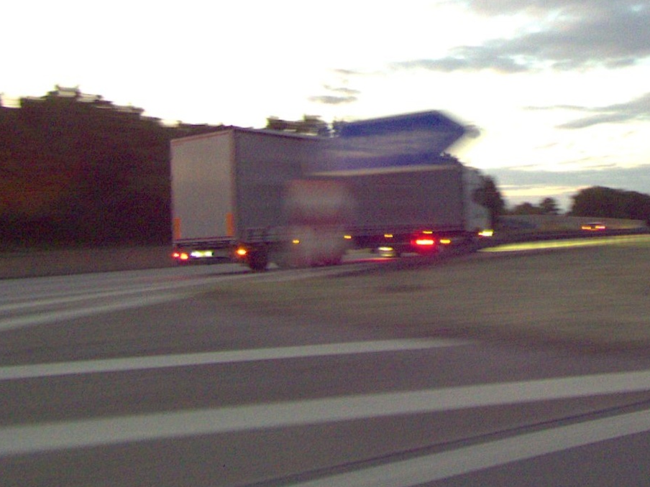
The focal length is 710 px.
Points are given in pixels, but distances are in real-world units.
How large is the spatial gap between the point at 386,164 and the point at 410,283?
2054mm

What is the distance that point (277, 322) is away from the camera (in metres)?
8.90

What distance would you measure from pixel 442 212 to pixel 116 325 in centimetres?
2126

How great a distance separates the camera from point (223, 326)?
28.6 feet

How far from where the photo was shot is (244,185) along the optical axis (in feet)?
64.7

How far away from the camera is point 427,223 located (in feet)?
90.3

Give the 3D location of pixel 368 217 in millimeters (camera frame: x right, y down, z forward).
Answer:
(1543, -869, 24461)

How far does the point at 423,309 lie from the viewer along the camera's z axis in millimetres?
9189

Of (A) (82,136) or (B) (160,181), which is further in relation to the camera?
(A) (82,136)

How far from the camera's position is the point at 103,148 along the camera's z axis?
62.2 m

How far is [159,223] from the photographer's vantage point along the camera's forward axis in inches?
746

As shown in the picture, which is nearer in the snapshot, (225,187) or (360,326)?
(360,326)

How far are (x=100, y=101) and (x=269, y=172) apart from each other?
178 ft

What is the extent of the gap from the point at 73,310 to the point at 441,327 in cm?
535

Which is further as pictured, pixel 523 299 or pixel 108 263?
pixel 108 263

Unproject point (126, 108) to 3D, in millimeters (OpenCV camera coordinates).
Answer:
(-19580, -13003, 72944)

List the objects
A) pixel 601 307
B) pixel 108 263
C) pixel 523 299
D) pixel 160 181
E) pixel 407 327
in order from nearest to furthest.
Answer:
pixel 407 327, pixel 601 307, pixel 523 299, pixel 160 181, pixel 108 263

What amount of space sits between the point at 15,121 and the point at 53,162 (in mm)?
4154

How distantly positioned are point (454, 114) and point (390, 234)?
50.0 ft

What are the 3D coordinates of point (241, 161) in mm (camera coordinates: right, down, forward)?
(-2226, -2161, 19705)

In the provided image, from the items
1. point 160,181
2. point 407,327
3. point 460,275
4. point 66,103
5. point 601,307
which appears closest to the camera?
point 407,327

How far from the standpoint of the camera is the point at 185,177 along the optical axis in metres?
18.1

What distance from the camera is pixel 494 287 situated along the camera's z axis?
12.4 meters
